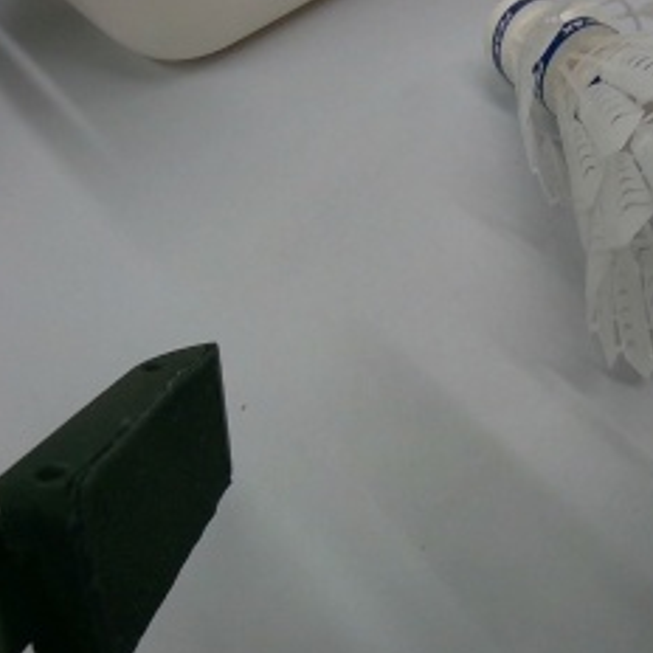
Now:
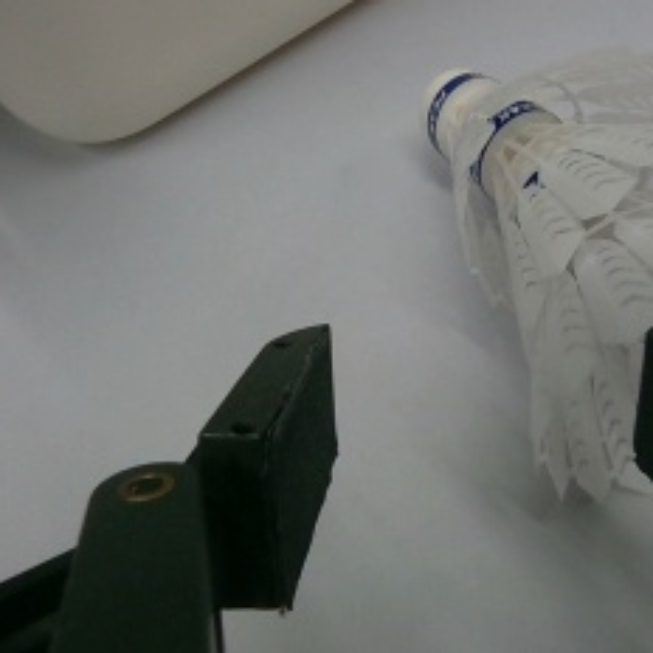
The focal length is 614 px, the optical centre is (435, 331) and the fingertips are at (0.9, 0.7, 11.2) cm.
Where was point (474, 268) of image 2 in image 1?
[534, 168]
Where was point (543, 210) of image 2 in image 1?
[603, 102]
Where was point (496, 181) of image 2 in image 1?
[558, 91]
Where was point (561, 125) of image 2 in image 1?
[622, 34]
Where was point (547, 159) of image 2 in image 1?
[608, 60]
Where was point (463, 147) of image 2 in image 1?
[526, 62]
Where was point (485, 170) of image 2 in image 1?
[547, 83]
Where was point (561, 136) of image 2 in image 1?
[622, 41]
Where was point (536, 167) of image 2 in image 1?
[597, 70]
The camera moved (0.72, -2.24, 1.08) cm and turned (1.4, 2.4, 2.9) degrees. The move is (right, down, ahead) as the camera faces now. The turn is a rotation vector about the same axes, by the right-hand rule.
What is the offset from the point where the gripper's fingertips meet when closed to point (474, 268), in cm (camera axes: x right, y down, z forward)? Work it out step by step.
Match in image 1: (534, 168)
Lens distortion: small
With the camera's turn undone = (534, 168) rotated by (-1.4, -2.4, -2.9) degrees = (499, 181)
Disparity in y = 181 - 268 = -87 px
Pixels from centre = 181 - 331 = -150 px
Depth = (focal length * move down - pixels from centre * move ahead) / disparity = (614 * (-2.24) - (-150) * 1.08) / (-87) = (-1375.36 - (-162)) / (-87) = -1213.36 / (-87) = 13.9 cm
Right of the camera = (x - centre x) * depth / focal length = (474 - 435) * 13.9 / 614 = 0.9 cm
Down from the camera = (y - centre y) * depth / focal length = (268 - 331) * 13.9 / 614 = -1.4 cm
Offset = (right, down, depth) - fingertips = (0.9, -1.4, 13.9) - (0.9, 0.7, 11.2) = (0.0, -2.1, 2.7) cm
Would closing now pinch that exact spot? no
